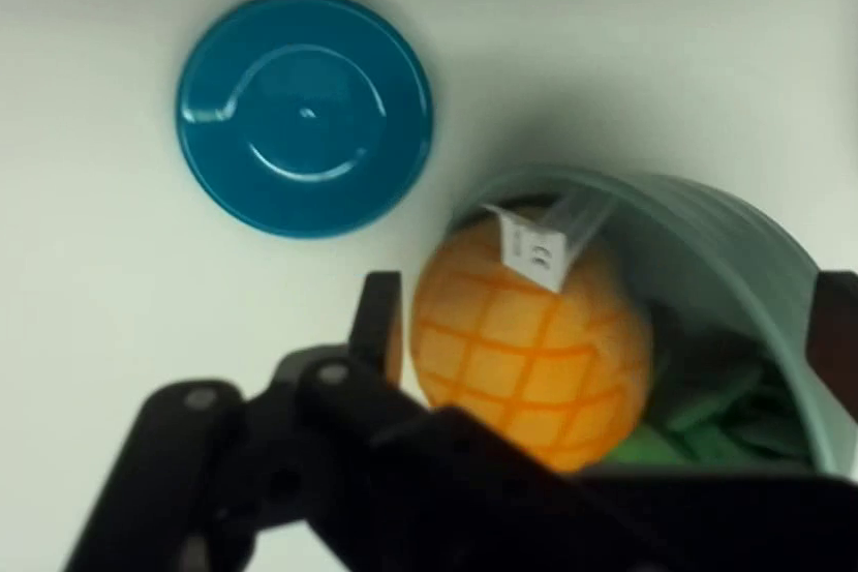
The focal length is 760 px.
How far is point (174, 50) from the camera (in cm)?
29.2
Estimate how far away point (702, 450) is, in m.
0.25
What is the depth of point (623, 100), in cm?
31.2
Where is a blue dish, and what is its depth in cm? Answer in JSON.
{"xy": [303, 92], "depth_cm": 29.0}
